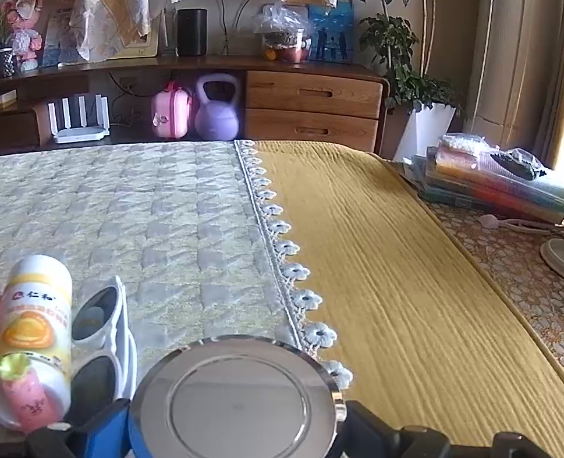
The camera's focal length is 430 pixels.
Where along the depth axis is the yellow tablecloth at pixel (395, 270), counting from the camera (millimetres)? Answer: Roughly 339 mm from the viewpoint.
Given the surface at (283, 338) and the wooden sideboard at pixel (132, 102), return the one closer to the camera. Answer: The surface at (283, 338), by the look of it.
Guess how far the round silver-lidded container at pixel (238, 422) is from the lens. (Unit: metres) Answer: Looks like 0.10 m.
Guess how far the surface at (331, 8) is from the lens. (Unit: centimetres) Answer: That's 155 cm.
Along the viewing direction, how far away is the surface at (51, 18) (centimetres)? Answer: That's 160 cm.
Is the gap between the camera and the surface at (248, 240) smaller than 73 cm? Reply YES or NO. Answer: YES.
